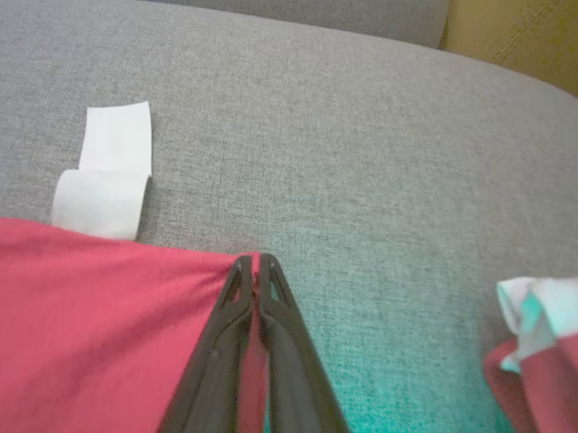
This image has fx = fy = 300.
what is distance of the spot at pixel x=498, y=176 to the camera 0.141m.
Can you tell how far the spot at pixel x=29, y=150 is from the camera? 0.100m.
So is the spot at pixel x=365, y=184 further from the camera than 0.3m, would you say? No.
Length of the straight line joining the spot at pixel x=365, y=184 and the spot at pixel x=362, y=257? 0.031m.
